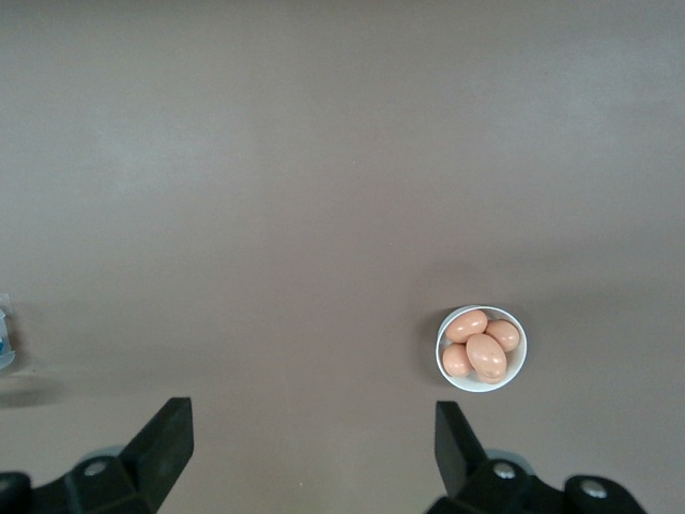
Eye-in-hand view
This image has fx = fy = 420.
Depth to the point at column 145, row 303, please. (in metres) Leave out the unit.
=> 0.576
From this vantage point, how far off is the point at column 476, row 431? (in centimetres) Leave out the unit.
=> 60.3
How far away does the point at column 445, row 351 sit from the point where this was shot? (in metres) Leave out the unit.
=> 0.547
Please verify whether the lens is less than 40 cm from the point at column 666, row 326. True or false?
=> False.
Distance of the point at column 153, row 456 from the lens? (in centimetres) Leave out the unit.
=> 11.8
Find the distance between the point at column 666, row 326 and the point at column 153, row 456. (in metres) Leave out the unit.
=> 0.678
